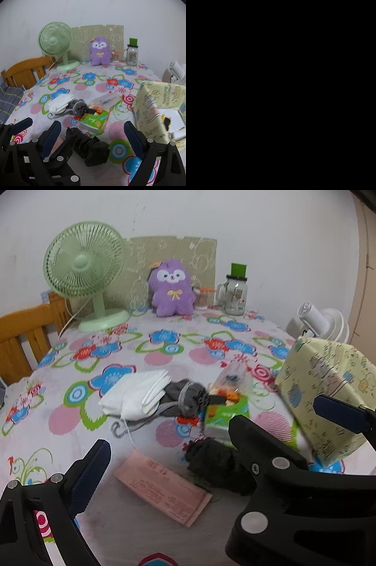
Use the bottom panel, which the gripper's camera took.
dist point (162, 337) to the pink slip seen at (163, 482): 32.4 centimeters
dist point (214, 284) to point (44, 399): 66.6 centimeters
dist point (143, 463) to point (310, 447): 21.0 centimeters
